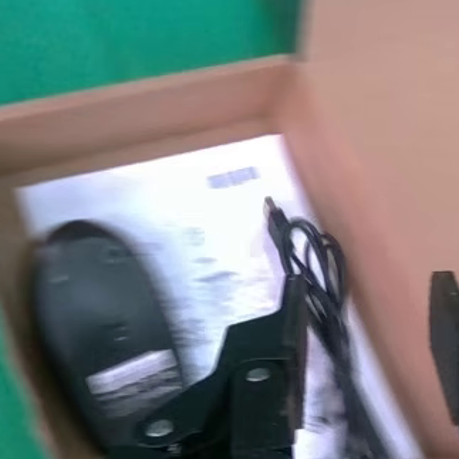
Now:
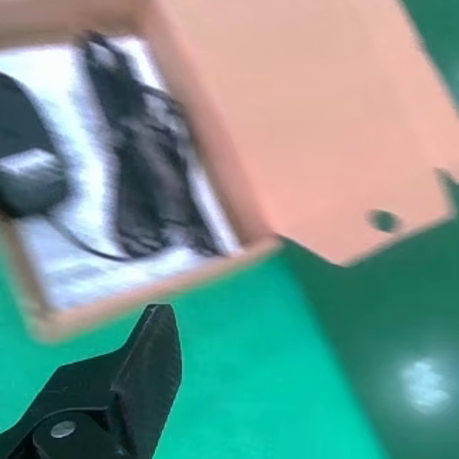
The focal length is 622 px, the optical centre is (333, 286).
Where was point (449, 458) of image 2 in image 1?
out of view
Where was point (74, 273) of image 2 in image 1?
out of view
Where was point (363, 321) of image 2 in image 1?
out of view
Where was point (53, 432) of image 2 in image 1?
on the gripper
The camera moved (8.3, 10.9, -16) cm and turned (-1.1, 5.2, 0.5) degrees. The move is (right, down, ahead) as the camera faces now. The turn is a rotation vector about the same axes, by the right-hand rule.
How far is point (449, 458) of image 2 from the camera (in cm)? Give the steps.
In image 1: out of view, so can't triangulate
Estimated depth ≈ 54.9 cm
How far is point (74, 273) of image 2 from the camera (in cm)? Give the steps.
In image 1: out of view, so can't triangulate
Estimated depth ≈ 44.6 cm
